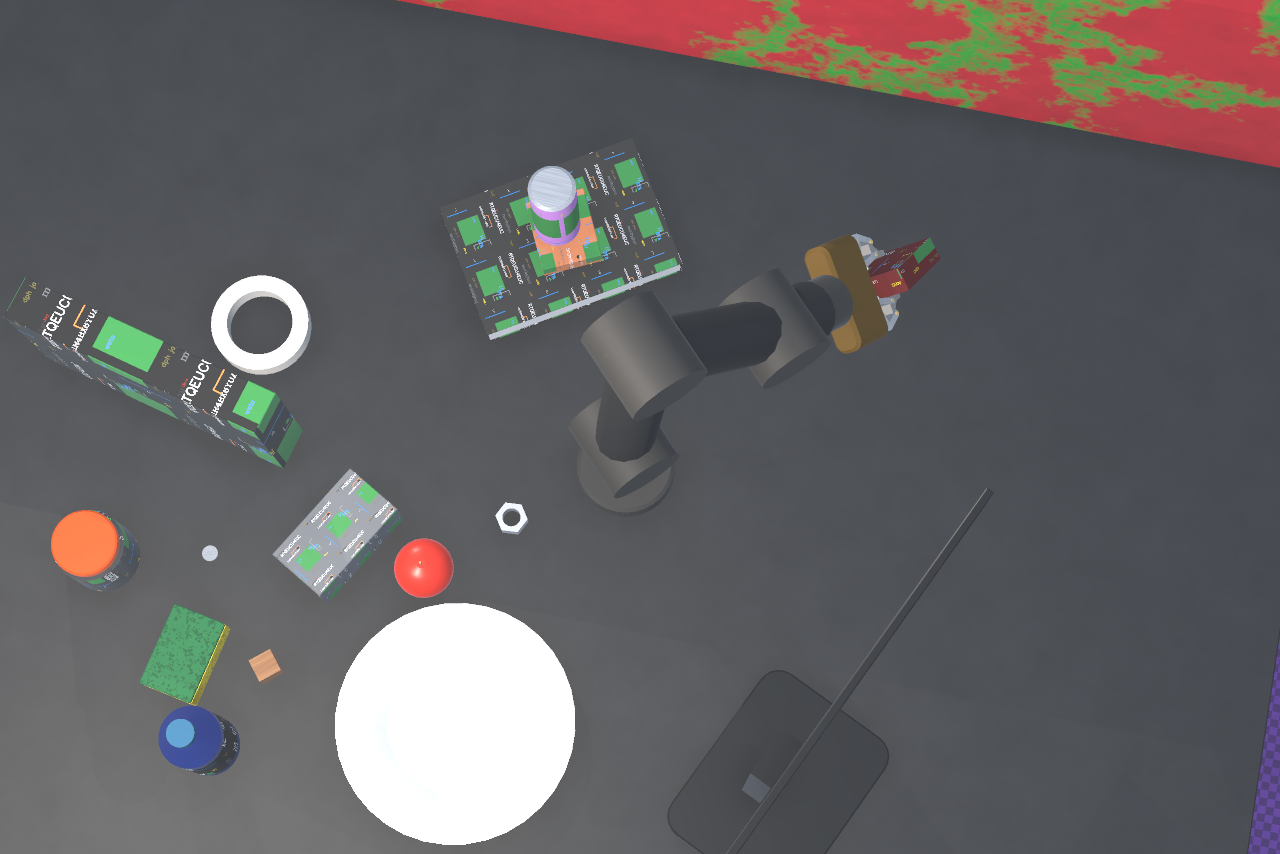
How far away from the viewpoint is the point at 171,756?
242.5cm

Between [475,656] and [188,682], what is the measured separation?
12.54 inches

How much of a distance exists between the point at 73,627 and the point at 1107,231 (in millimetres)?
1276

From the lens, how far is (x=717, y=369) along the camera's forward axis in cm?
222.2

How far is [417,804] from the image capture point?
252.2 centimetres

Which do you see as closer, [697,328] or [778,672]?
[697,328]

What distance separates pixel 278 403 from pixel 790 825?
0.73 metres

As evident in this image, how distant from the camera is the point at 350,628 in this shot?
2576 millimetres

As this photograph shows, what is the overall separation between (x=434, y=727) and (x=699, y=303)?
57.5cm

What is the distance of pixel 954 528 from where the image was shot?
2.59 meters

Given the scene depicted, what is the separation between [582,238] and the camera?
8.582ft

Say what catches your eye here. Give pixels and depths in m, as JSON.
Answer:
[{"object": "box", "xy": [338, 535], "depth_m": 2.536}, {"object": "jar", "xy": [95, 550], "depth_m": 2.492}]

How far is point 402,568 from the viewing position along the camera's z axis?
2534mm

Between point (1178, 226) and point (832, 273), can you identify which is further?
point (1178, 226)

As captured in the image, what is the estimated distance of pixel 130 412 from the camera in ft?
8.64

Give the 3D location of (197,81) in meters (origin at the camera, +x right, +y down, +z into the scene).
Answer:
(-0.528, -0.412, 2.721)

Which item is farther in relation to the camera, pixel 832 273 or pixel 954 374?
pixel 954 374

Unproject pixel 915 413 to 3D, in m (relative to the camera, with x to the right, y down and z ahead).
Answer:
(0.317, -0.016, 2.623)
